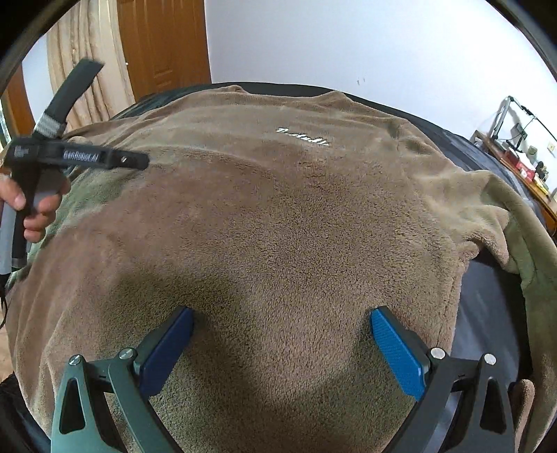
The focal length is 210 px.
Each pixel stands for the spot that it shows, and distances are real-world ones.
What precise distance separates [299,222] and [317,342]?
0.07m

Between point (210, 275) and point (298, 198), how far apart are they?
7.8 cm

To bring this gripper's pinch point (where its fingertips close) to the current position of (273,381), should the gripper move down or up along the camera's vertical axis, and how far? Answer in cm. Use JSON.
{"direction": "down", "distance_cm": 2.7}

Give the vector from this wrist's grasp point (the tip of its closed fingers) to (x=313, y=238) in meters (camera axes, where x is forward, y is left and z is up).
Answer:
(0.001, -0.018, 0.040)

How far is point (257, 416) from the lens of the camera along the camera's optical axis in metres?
0.08

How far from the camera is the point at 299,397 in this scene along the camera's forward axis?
8.2cm

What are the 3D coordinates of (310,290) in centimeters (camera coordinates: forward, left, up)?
(11.2, -1.5, -2.4)

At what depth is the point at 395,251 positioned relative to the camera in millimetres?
125

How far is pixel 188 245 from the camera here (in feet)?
0.41

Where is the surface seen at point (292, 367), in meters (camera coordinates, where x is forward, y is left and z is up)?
(0.090, -0.005, -0.058)

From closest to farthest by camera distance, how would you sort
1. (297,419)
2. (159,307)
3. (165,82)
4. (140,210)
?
(297,419) → (159,307) → (140,210) → (165,82)

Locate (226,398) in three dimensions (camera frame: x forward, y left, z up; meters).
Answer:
(0.081, 0.026, -0.072)

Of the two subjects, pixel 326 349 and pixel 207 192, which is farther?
pixel 207 192

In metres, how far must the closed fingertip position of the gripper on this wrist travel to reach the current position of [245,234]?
0.05

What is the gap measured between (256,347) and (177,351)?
0.04 m

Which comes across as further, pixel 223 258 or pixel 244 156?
pixel 244 156

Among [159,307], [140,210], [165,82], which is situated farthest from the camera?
[165,82]

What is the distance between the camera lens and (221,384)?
3.32 inches

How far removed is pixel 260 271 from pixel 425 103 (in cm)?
147.3

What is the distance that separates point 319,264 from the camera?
121 millimetres

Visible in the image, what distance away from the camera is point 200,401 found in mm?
78

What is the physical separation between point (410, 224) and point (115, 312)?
0.668 ft

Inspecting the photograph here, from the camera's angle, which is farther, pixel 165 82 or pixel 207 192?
pixel 165 82

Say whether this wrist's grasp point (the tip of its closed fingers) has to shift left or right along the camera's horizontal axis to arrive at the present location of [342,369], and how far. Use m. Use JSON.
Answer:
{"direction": "right", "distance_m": 0.028}

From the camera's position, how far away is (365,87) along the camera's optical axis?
3.331 ft

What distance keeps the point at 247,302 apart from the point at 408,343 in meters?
0.08

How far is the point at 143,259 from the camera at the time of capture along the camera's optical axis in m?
0.12
